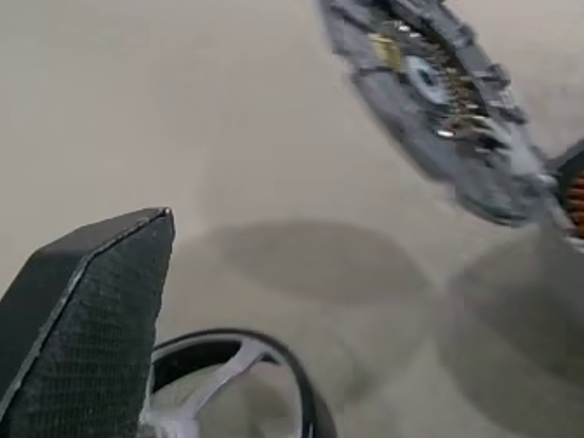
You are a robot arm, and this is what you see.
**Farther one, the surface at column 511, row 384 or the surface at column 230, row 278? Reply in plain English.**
Measured from the camera, the farther of the surface at column 511, row 384 and the surface at column 230, row 278 is the surface at column 230, row 278.

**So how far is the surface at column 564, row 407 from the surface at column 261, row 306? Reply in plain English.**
The surface at column 261, row 306 lies at a distance from the surface at column 564, row 407 of about 0.098 meters.

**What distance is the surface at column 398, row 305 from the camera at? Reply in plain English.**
The surface at column 398, row 305 is at a depth of 0.221 meters.

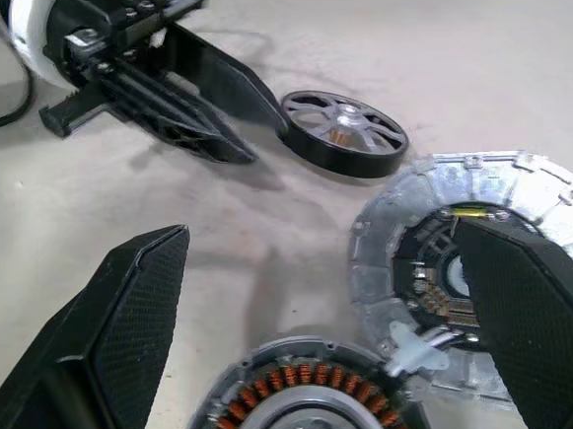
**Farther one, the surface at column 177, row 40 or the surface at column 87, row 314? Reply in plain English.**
Measured from the camera, the farther of the surface at column 177, row 40 and the surface at column 87, row 314 is the surface at column 177, row 40.

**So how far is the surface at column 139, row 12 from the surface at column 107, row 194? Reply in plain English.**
The surface at column 107, row 194 lies at a distance from the surface at column 139, row 12 of about 0.107 meters.

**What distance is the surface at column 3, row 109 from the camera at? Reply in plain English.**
The surface at column 3, row 109 is at a depth of 0.261 meters.

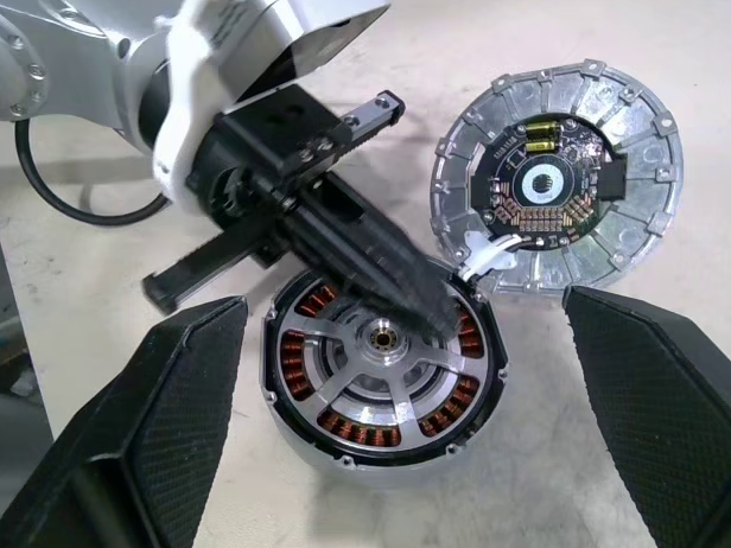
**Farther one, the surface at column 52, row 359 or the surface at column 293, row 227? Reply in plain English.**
Measured from the camera, the farther of the surface at column 52, row 359 and the surface at column 293, row 227 is the surface at column 52, row 359.

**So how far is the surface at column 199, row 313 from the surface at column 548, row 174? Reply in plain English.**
The surface at column 548, row 174 lies at a distance from the surface at column 199, row 313 of about 0.132 meters.

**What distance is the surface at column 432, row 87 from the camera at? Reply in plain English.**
The surface at column 432, row 87 is at a depth of 0.321 meters.

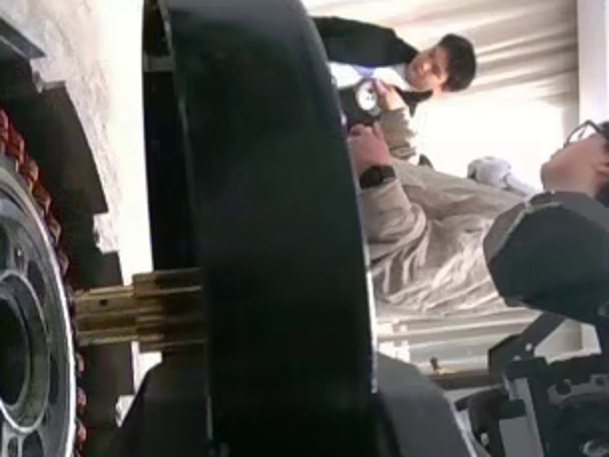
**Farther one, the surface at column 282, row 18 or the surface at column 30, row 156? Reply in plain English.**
Measured from the camera, the farther of the surface at column 282, row 18 and the surface at column 30, row 156 is the surface at column 30, row 156.

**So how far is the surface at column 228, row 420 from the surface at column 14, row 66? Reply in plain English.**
The surface at column 14, row 66 lies at a distance from the surface at column 228, row 420 of about 0.086 meters.

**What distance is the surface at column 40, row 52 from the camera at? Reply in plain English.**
The surface at column 40, row 52 is at a depth of 0.130 meters.

